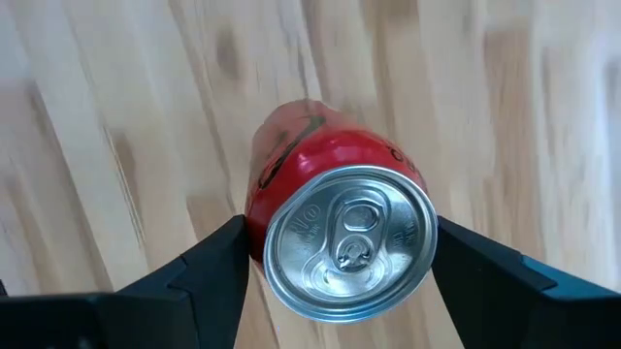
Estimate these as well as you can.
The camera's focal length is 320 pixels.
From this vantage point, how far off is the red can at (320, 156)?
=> 0.09 meters
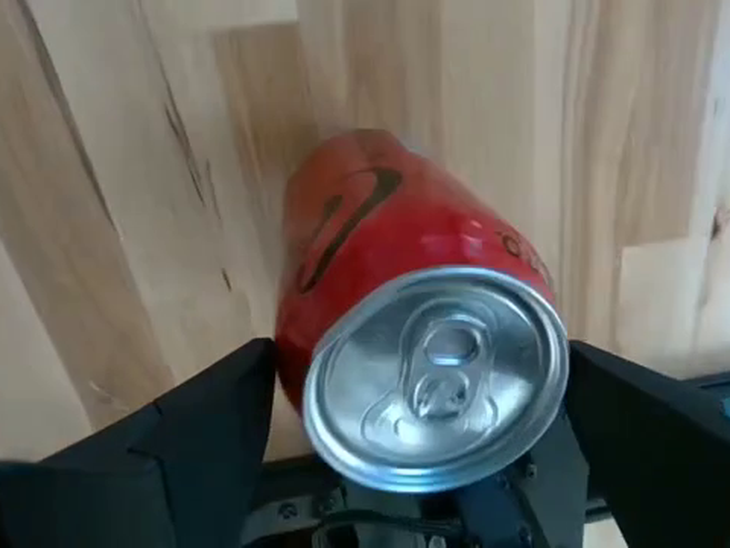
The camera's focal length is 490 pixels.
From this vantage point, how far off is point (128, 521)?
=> 0.05 meters
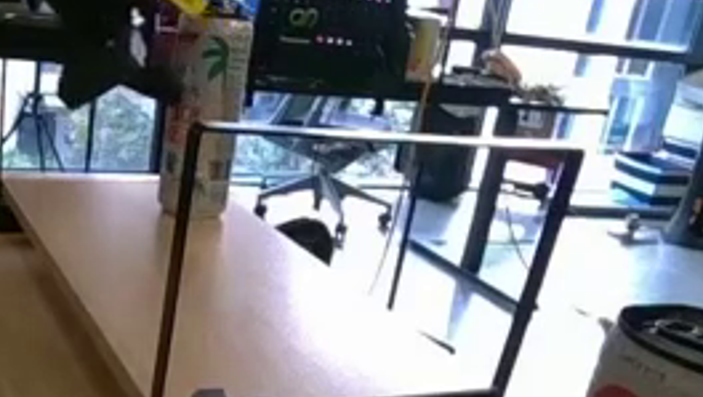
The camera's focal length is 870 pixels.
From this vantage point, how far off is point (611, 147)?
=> 5.11 meters
